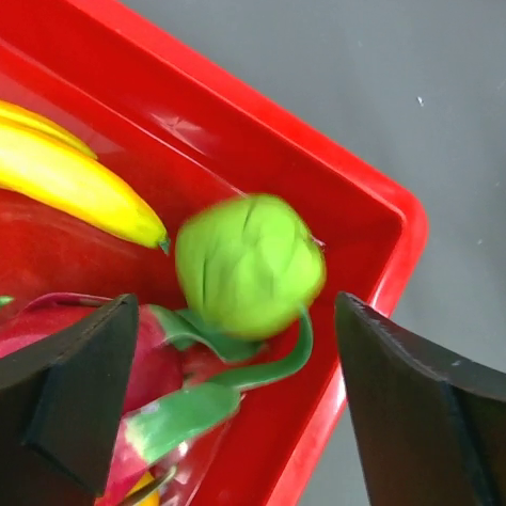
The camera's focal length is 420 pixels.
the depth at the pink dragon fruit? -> Roughly 16.7 centimeters from the viewpoint.
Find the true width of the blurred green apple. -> That'd be about 6.7 centimeters.
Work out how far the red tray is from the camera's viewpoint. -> It's about 18.8 centimeters away.
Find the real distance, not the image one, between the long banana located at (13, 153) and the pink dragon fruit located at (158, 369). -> Estimated: 10.7 centimeters.
